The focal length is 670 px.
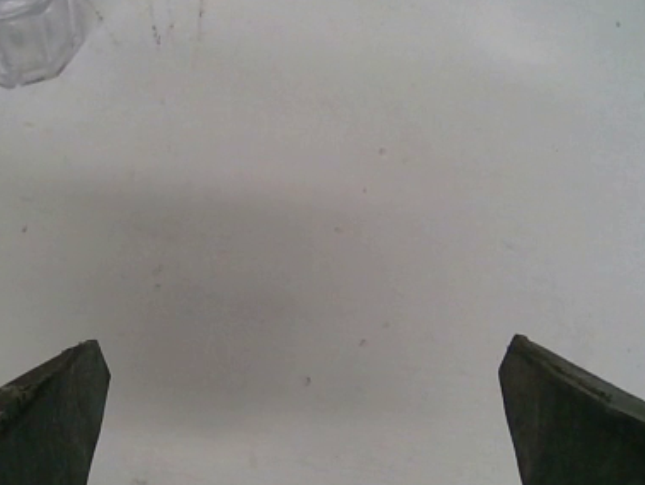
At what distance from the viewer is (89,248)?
30.3cm

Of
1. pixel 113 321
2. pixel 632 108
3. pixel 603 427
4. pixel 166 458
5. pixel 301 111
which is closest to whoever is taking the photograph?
pixel 603 427

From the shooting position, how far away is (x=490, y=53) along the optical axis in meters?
0.390

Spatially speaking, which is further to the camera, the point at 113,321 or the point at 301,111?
the point at 301,111

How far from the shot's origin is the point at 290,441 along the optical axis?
0.912 ft

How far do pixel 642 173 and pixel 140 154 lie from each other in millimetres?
261

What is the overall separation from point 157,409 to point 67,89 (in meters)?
0.175

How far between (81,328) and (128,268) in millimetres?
35

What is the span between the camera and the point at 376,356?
11.84 inches

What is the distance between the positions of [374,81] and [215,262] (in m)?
0.137

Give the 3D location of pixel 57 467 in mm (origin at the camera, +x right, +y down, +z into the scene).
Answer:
(-46, 39, 110)

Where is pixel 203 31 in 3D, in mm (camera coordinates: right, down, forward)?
(-66, -116, 368)

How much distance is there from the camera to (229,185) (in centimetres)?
32.8

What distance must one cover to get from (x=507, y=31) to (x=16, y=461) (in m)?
0.374

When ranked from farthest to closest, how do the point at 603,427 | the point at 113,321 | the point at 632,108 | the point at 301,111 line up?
the point at 632,108 > the point at 301,111 > the point at 113,321 > the point at 603,427

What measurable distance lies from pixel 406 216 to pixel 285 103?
0.288 feet

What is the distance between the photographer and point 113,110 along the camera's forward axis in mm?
337

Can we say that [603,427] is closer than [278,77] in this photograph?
Yes

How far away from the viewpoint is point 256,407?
0.282m

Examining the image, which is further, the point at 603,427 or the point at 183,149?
the point at 183,149

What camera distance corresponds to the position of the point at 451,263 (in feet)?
1.072

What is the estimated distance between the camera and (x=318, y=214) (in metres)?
0.328

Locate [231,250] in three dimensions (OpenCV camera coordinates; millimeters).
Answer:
(-43, 4, 313)
